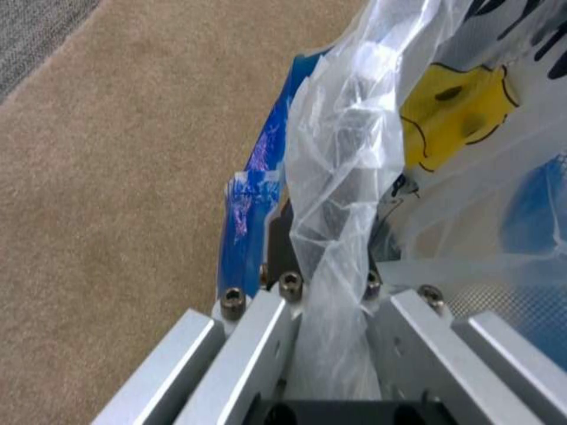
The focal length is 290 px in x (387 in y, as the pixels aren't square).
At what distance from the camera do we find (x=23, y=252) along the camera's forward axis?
0.339 m

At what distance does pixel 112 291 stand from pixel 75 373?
77 mm

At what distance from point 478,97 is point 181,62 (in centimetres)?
42.5

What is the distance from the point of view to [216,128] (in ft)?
1.492

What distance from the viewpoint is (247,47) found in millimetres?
508

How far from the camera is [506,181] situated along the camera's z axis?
20.6 cm

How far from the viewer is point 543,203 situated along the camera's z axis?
0.195m

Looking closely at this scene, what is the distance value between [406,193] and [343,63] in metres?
0.180

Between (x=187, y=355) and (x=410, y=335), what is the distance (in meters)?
0.059

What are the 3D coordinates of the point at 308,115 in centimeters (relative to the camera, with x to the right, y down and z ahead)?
(1.0, -2.7, 10.4)

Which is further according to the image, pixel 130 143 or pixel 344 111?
pixel 130 143

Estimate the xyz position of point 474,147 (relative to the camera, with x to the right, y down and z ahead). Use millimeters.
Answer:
(142, -36, 206)

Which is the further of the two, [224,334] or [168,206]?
[168,206]

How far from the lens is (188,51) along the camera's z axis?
1.550 ft

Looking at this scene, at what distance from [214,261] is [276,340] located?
33.6 centimetres

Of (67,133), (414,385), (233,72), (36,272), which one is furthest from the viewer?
(233,72)

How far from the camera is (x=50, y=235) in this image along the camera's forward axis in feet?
1.155

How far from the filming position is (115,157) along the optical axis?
39.8 centimetres

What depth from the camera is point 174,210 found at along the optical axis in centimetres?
40.6

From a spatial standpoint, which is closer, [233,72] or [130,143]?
[130,143]

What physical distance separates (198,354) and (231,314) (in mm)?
20

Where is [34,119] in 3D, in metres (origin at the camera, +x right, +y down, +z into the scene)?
(-0.333, -0.095, 0.378)

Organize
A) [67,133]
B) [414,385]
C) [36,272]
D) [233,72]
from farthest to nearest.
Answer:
[233,72] > [67,133] > [36,272] > [414,385]
